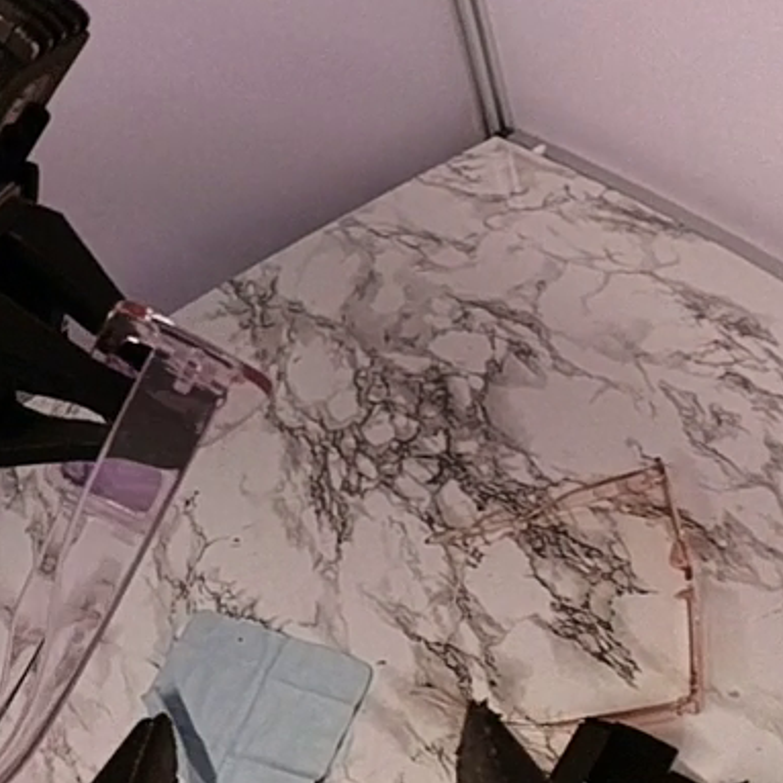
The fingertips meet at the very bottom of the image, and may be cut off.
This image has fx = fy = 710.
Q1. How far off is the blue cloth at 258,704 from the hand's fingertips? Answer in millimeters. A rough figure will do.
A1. 327

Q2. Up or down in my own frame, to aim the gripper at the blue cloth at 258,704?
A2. down

